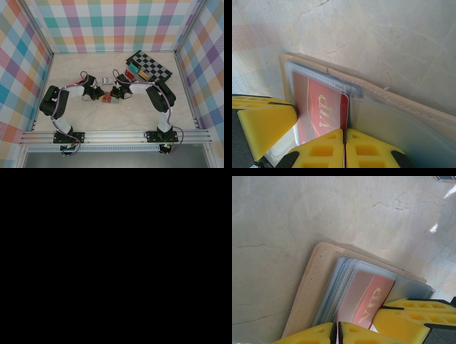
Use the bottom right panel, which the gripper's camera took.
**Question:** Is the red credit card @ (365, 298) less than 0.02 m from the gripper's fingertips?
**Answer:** No

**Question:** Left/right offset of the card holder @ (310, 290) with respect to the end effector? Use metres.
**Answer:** In the left-right direction, the card holder @ (310, 290) is displaced from the claw by 0.013 m to the left.

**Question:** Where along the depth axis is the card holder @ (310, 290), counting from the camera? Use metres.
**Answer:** The z-distance from the camera to the card holder @ (310, 290) is 0.079 m.

